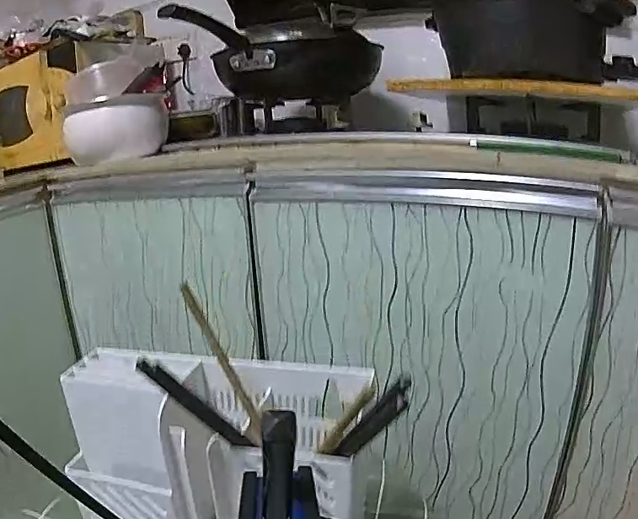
In this photo, of the spot at (456,46) and the spot at (62,289), the more distant one is the spot at (62,289).
In this photo, of the spot at (88,112) and the spot at (92,332), the more distant one is the spot at (92,332).
In this photo, of the spot at (399,411) and the spot at (228,269), the more distant one is the spot at (228,269).
The distance from the camera to the spot at (474,105) is eight hundred forty-four millimetres.
